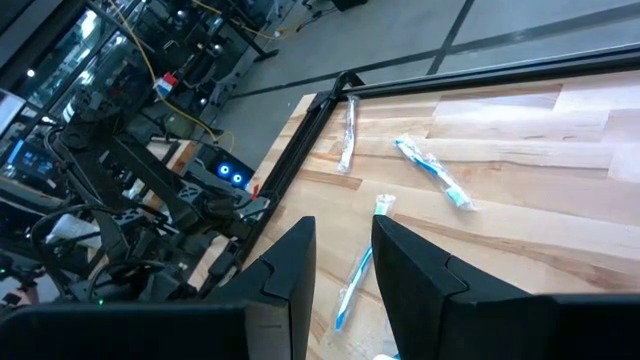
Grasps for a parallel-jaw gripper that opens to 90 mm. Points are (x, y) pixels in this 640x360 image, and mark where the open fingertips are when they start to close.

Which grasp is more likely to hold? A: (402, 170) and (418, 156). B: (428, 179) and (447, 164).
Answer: B

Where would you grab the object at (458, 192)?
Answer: [[424, 178], [446, 159]]

